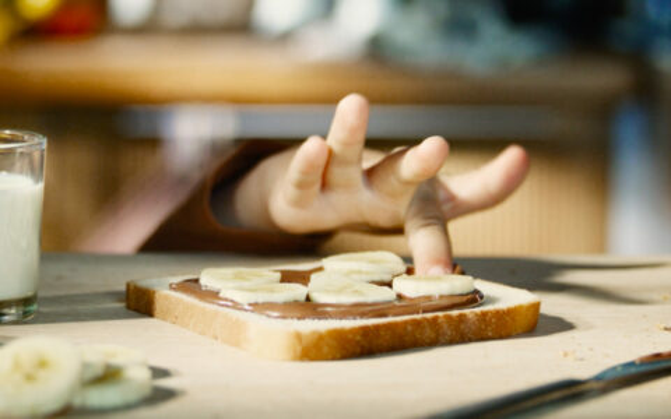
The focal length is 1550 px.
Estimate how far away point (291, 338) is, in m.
0.51
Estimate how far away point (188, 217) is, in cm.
81.7
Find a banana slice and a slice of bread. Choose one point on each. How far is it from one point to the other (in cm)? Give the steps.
Banana slice: pixel (345, 291), depth ~ 54.8 cm
Slice of bread: pixel (338, 333), depth ~ 51.5 cm
Gap across the image ~ 1.2 cm
Depth gap = 54.8 - 51.5 = 3.3 cm
Distance = sqrt(gap across the image**2 + depth gap**2) = sqrt(1.2**2 + 3.3**2) = 3.5 cm
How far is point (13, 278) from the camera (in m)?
0.55
